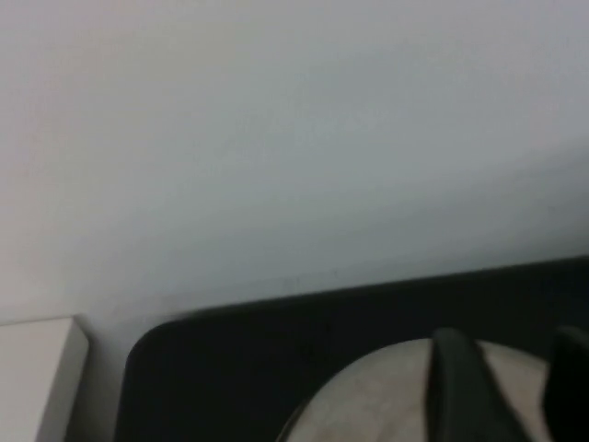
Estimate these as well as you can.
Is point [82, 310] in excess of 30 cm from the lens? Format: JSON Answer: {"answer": true}
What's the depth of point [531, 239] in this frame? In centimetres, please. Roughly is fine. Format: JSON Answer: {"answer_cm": 44}
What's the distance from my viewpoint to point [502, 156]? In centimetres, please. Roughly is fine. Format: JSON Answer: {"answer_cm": 39}
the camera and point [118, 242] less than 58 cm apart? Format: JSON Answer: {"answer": true}
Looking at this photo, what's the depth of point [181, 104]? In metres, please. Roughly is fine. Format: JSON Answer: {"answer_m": 0.35}
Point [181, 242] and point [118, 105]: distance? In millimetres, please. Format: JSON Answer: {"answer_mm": 116}
